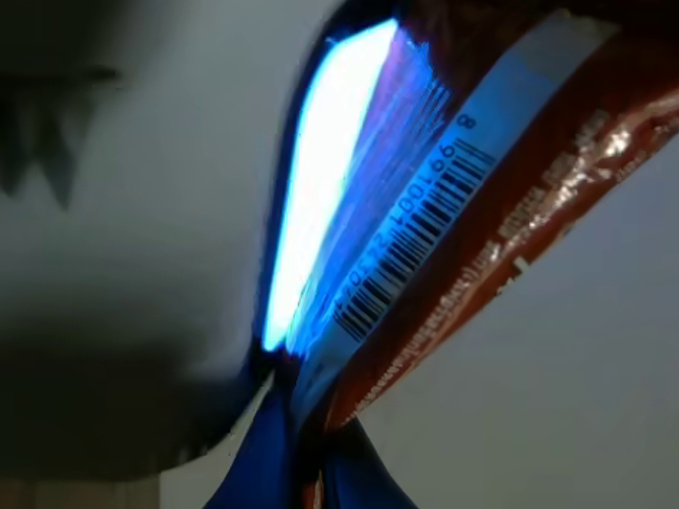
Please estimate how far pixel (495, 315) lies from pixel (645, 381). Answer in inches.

The direct distance between pixel (495, 315) and pixel (645, 381) works out to 3.7 inches.

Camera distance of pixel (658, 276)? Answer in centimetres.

The estimated depth of pixel (658, 276) from the camera is 21.7 centimetres.

